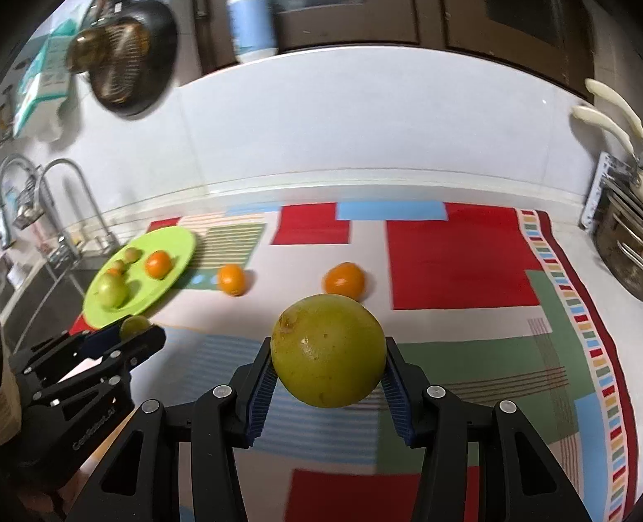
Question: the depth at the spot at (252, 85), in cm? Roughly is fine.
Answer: Maybe 29 cm.

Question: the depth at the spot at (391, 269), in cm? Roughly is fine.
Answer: Maybe 27 cm.

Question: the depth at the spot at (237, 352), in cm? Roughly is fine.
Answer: Maybe 21 cm.

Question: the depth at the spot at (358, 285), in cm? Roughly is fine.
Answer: Maybe 23 cm.

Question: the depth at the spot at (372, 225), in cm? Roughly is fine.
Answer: Maybe 34 cm.

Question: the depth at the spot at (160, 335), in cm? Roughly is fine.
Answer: Maybe 15 cm.

